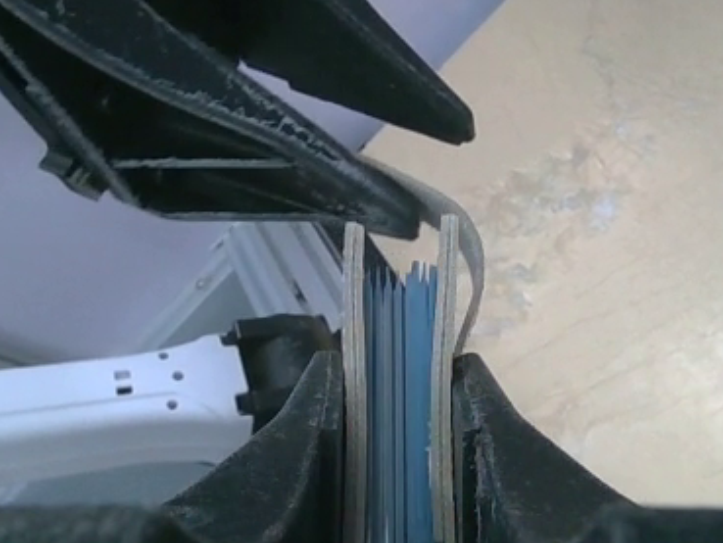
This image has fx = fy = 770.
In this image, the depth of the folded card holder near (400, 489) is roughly 0.119 meters.
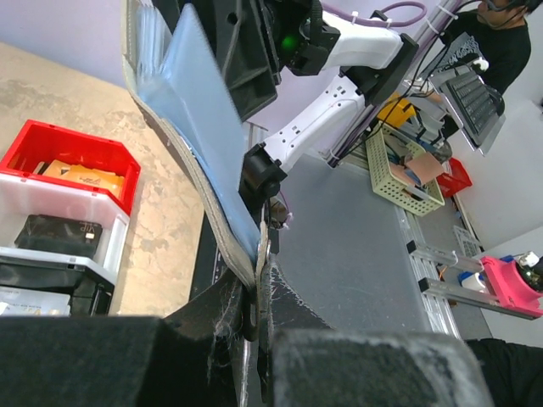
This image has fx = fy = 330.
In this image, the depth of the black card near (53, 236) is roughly 0.480 meters.
